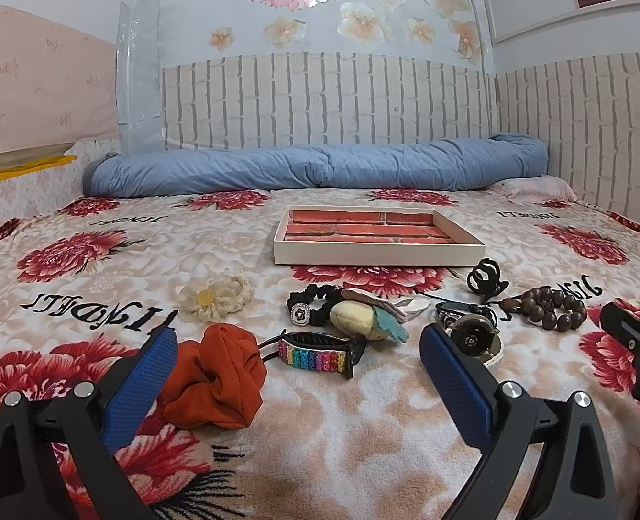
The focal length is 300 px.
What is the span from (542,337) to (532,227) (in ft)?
1.646

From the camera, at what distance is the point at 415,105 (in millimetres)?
1312

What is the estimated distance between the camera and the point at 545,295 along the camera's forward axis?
300mm

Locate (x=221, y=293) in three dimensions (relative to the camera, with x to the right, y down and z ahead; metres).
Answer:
(-0.103, 0.036, 0.299)

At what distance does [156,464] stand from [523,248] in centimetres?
60.9

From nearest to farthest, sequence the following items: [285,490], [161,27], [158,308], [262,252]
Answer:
[285,490] < [158,308] < [262,252] < [161,27]

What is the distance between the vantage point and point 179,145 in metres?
1.292

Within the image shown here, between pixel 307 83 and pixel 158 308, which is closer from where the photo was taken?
pixel 158 308

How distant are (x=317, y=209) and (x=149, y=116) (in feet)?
3.933

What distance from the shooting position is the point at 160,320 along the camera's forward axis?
0.911ft

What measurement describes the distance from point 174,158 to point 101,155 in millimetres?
455

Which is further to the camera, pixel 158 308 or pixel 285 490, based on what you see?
pixel 158 308

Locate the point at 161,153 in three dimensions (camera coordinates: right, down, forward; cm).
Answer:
(-63.2, -42.4, 100.9)

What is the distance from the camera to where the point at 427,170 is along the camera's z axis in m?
0.996

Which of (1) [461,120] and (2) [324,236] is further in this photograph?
(1) [461,120]

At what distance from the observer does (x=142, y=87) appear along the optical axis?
1124 mm

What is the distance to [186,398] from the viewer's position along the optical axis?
0.158 meters

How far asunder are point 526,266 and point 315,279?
34.8 centimetres

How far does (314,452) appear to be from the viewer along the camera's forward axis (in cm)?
15.1

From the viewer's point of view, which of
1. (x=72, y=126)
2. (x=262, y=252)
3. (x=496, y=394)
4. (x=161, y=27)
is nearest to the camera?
(x=496, y=394)

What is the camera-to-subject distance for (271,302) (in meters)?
0.333

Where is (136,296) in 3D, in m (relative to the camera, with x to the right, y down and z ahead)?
(-0.227, 0.048, 0.315)

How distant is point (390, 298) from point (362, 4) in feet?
5.046
